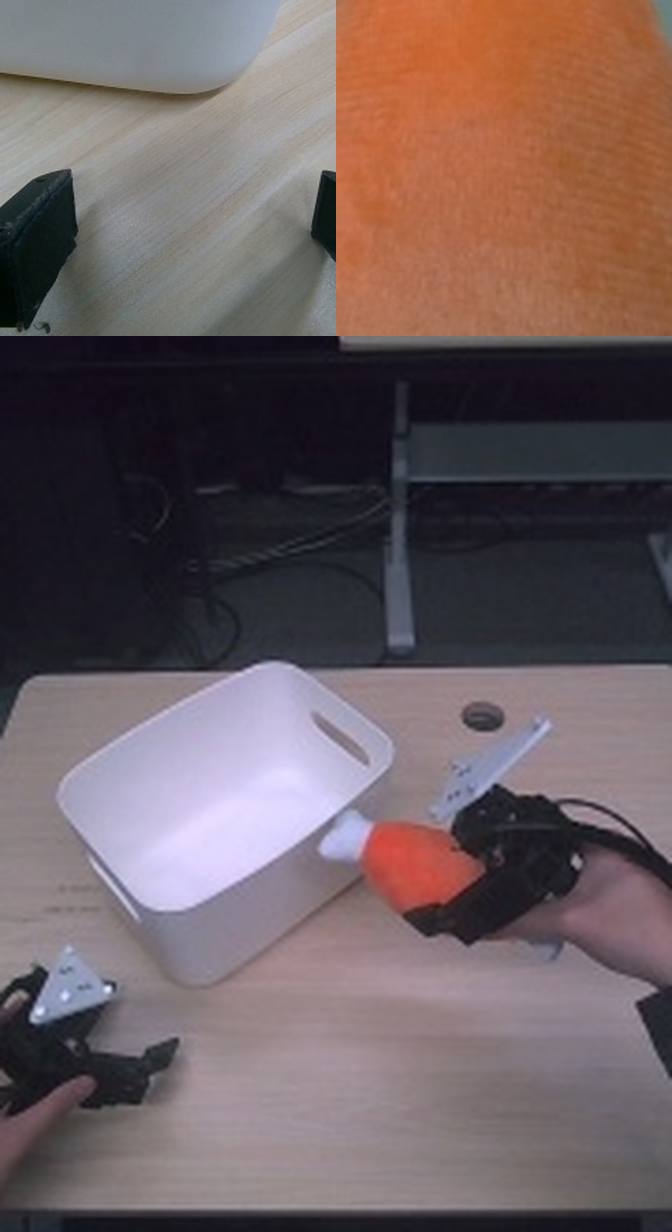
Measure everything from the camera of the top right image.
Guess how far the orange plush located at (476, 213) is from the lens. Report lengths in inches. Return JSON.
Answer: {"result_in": 2.6}
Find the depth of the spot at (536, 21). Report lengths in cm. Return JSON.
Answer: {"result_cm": 7.3}
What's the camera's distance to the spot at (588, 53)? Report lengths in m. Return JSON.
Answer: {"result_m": 0.074}
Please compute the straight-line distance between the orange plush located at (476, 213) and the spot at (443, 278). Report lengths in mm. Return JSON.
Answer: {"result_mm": 8}
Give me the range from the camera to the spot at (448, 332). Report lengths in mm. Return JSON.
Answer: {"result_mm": 62}
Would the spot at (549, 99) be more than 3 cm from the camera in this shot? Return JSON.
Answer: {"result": true}
